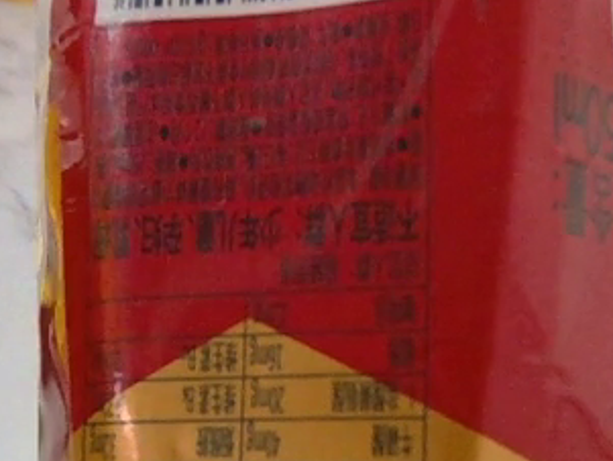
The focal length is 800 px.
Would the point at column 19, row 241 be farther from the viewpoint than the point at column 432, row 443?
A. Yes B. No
A
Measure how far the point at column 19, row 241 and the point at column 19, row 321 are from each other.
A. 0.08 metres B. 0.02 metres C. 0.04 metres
C
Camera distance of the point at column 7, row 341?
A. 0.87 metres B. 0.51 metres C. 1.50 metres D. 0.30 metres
D
